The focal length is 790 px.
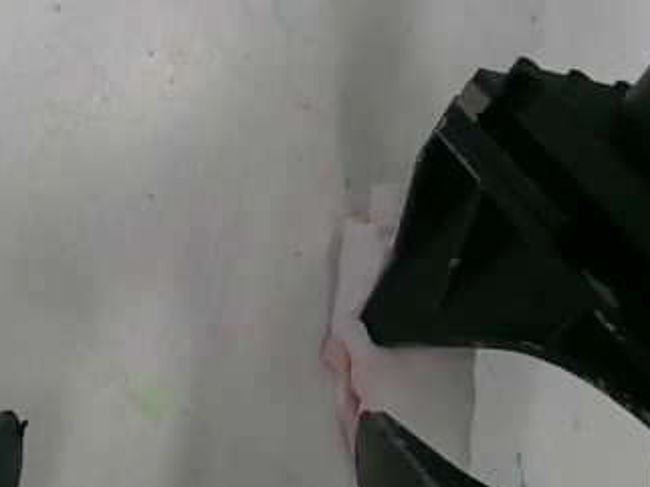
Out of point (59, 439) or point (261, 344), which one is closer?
point (59, 439)

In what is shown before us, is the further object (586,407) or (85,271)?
(586,407)

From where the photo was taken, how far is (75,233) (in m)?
0.222

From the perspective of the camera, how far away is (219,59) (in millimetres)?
257

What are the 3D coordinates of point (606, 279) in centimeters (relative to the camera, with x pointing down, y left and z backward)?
(0.8, -5.9, -17.4)

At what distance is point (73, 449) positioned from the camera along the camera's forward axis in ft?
0.698

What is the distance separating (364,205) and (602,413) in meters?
0.145

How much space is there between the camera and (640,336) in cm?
16.2

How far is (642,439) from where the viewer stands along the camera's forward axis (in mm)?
354

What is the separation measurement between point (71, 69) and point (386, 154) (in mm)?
117

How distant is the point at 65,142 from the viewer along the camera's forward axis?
22.3 centimetres

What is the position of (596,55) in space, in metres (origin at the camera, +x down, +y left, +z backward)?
(-0.082, -0.118, -0.366)

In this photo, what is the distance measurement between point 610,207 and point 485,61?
0.167m

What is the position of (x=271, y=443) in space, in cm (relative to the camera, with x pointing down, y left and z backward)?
(6.4, 1.7, -24.9)

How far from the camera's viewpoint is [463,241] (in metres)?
0.213

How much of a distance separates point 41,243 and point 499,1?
215 millimetres

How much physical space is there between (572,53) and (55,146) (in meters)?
0.233

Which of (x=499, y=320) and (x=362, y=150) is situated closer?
(x=499, y=320)

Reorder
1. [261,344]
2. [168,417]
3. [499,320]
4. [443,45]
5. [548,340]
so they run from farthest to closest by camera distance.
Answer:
[443,45] > [261,344] > [168,417] > [499,320] > [548,340]

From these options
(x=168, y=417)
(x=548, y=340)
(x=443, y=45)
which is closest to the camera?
(x=548, y=340)

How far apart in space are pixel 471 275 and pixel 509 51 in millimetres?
151

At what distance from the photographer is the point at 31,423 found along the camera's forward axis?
20.7 centimetres

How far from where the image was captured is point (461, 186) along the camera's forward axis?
21.6 centimetres
